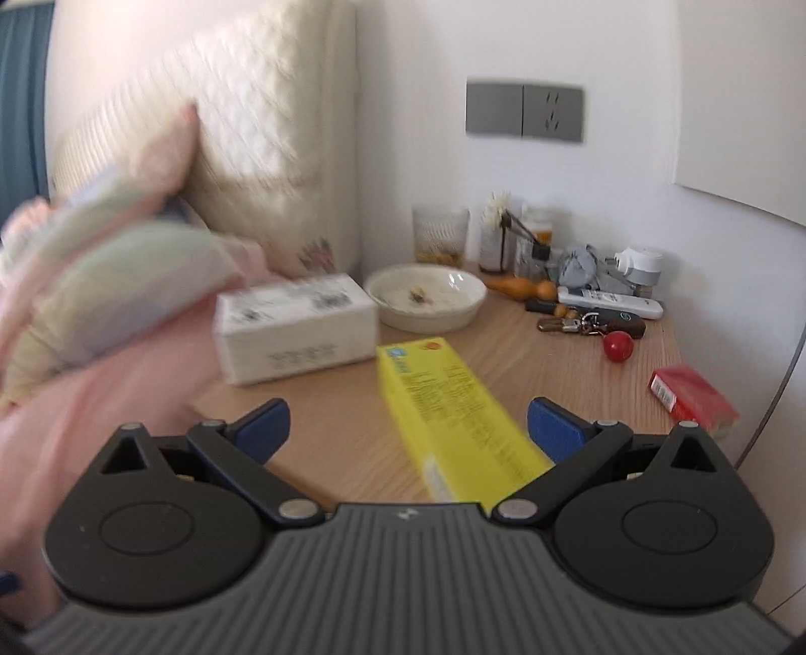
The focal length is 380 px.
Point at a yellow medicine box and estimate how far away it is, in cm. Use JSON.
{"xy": [468, 451], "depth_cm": 18.9}
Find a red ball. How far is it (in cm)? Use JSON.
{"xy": [617, 344], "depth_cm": 31.7}
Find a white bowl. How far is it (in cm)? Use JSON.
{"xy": [454, 294], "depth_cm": 44.7}
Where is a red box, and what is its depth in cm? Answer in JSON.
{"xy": [681, 390], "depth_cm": 24.6}
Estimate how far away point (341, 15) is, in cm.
45.0
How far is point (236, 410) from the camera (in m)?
0.268
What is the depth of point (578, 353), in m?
0.341
